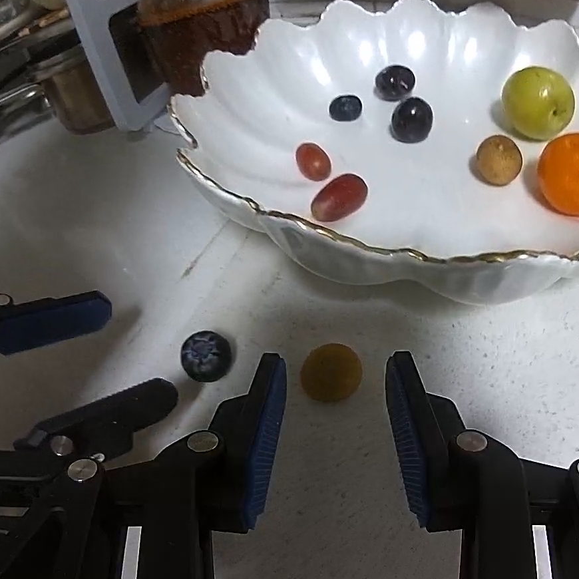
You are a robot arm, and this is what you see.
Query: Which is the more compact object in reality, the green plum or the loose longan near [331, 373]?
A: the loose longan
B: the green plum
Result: A
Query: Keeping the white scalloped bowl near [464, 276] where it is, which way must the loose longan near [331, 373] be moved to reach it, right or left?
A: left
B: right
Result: B
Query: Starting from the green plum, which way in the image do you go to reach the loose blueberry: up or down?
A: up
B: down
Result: B
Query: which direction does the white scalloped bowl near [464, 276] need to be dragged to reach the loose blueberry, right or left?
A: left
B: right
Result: A
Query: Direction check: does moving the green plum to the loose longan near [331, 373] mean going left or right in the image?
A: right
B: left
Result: B
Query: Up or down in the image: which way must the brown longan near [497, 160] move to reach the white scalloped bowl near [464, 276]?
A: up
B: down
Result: B
